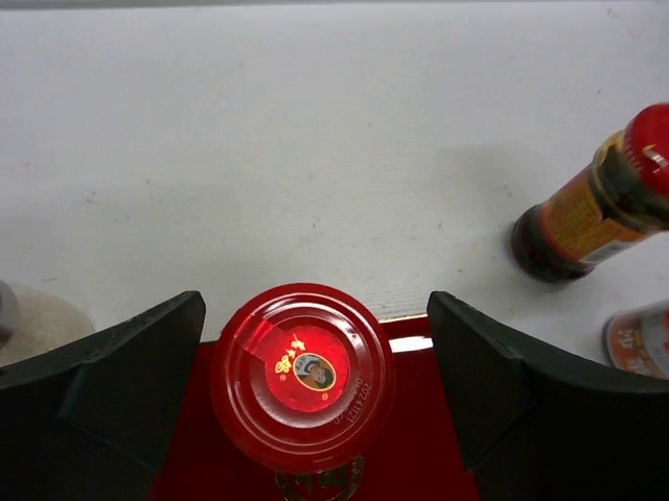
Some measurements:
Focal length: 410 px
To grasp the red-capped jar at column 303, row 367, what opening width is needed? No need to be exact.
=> 6 cm
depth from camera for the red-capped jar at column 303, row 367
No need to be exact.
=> 14 cm
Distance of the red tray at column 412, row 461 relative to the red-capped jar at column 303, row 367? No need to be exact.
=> 16 cm
